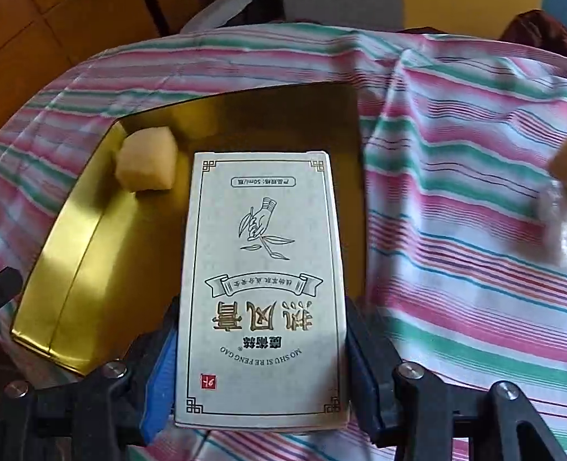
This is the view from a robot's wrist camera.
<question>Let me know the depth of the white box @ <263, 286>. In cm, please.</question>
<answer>10.4 centimetres</answer>
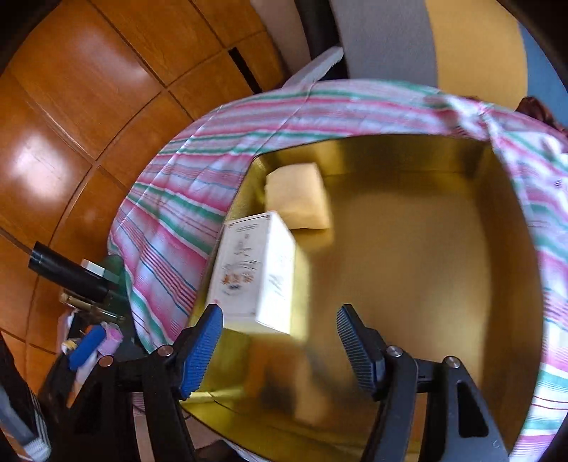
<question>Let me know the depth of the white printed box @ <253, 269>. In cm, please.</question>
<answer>16.6 centimetres</answer>
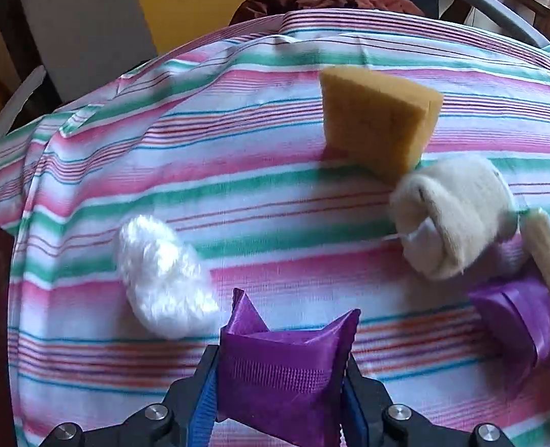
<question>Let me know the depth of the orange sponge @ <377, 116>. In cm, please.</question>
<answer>16.5 centimetres</answer>
